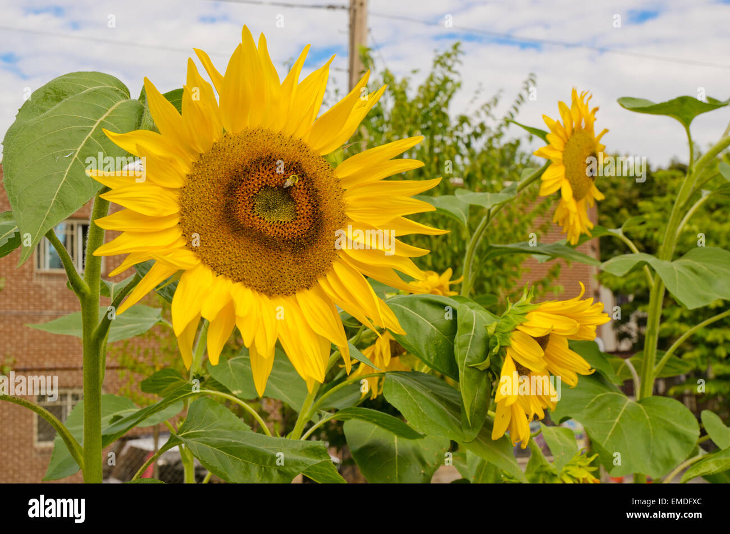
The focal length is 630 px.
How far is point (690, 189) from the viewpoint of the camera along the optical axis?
1.34 m

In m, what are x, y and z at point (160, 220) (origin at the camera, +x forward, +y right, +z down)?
(0.60, -0.19, -0.04)

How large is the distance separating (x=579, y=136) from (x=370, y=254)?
77 cm

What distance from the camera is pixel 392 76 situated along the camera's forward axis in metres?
4.30

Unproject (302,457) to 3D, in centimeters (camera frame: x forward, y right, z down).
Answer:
(66, -6, 20)

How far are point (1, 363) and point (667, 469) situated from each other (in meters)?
10.0

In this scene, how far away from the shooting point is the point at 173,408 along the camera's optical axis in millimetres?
1277

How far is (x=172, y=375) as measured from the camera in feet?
3.74

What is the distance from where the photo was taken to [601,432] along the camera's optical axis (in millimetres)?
1105

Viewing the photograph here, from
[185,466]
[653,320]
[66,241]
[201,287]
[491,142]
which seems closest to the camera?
[201,287]

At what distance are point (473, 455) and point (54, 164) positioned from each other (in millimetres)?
835

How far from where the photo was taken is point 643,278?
1025 cm

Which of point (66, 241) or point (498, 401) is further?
point (66, 241)

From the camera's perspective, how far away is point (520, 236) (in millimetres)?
4469

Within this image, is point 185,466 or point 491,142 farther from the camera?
point 491,142

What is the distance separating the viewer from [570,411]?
1120 millimetres

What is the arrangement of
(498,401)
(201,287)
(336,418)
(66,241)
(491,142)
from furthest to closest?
(66,241)
(491,142)
(336,418)
(498,401)
(201,287)

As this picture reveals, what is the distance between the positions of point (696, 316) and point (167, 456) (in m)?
7.59

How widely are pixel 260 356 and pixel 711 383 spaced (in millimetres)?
9985

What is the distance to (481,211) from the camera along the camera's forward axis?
13.5 feet

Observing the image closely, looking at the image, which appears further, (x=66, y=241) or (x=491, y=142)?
(x=66, y=241)

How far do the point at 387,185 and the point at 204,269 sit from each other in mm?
210

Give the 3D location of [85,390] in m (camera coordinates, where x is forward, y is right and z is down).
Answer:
(0.68, -0.30, 0.13)
